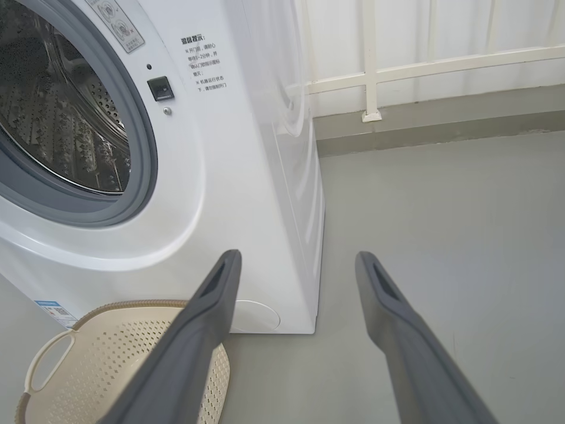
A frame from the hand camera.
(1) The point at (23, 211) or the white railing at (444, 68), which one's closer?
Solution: the point at (23, 211)
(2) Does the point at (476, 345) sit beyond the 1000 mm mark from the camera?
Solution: no
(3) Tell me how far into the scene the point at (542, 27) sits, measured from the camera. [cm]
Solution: roughly 83.5 cm
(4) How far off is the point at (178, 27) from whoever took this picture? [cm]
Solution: roughly 24.8 cm
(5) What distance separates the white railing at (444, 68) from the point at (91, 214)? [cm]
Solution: roughly 106.8 cm
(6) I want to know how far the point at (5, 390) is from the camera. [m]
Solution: roughly 0.605 m
